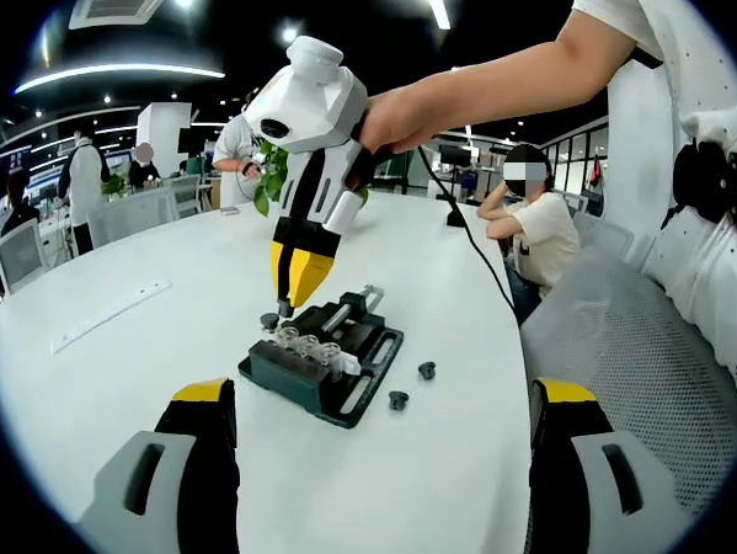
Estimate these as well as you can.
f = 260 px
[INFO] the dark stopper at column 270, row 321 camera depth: 227 millimetres
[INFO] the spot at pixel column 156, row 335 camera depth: 263 millimetres
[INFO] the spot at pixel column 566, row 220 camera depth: 718 millimetres
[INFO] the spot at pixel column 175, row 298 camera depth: 352 millimetres
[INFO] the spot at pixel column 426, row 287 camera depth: 458 millimetres
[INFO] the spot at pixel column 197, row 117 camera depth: 4035 millimetres
